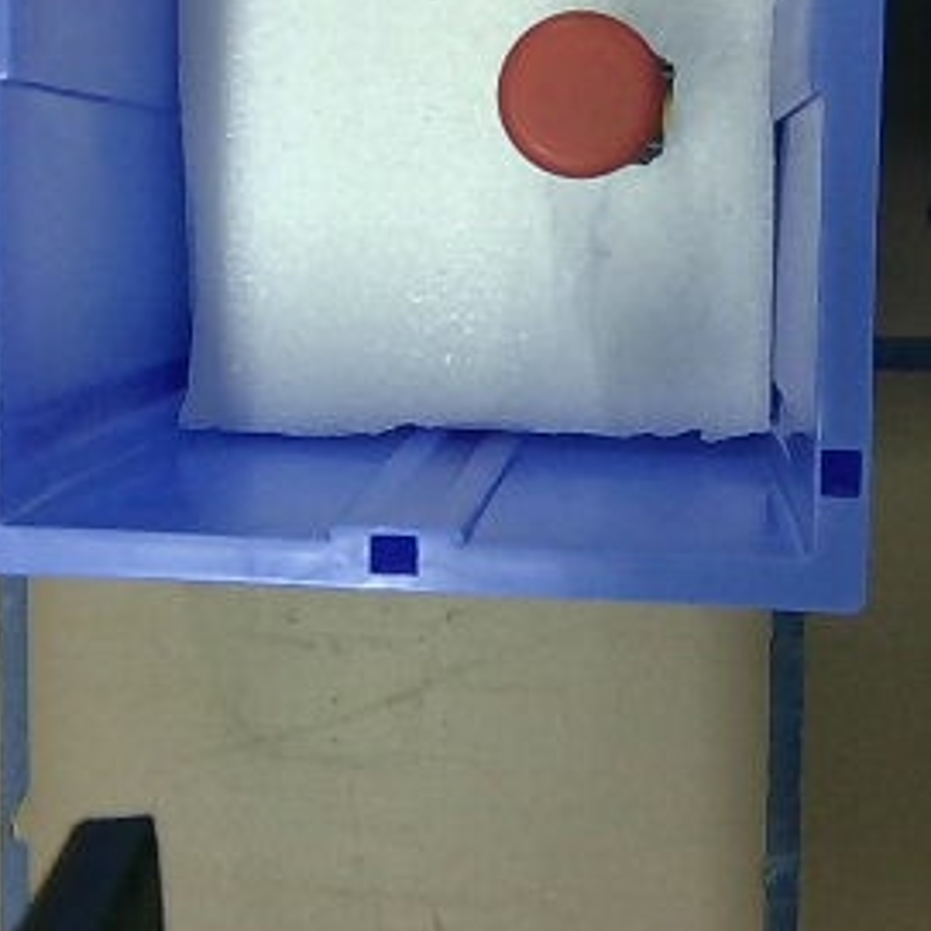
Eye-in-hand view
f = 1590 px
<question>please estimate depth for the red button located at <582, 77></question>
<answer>About 14.3 in from the camera.</answer>
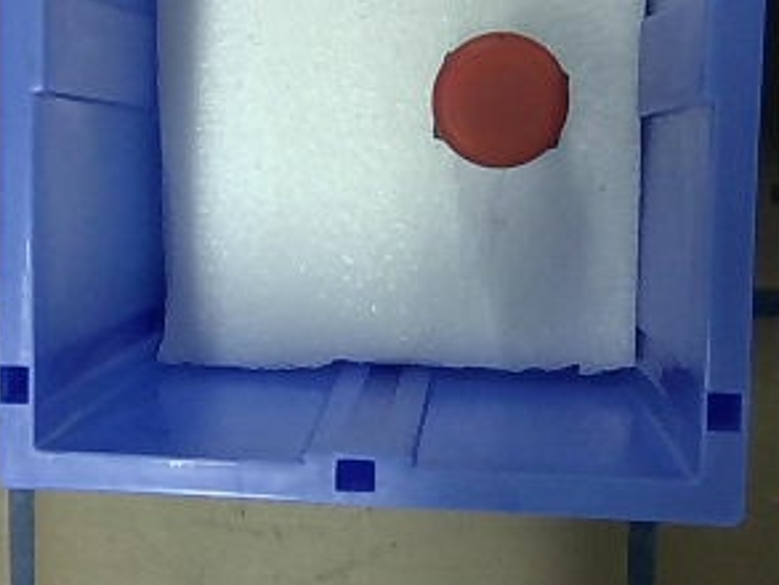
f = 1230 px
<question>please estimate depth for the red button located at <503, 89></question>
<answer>About 13.6 in from the camera.</answer>
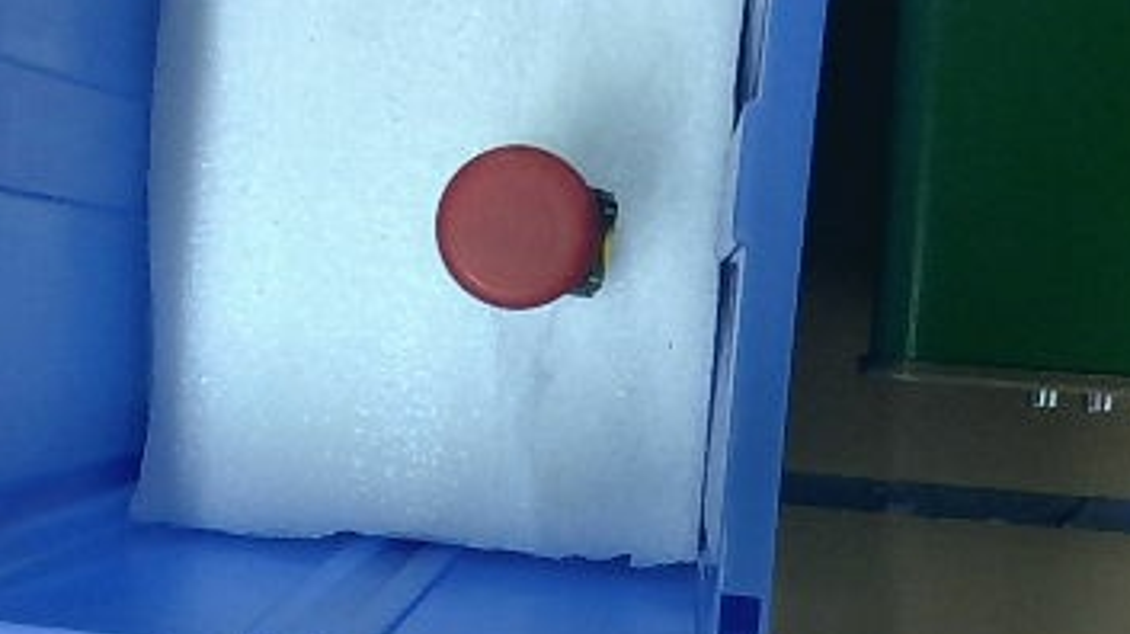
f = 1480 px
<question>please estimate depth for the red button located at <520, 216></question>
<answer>About 13.5 in from the camera.</answer>
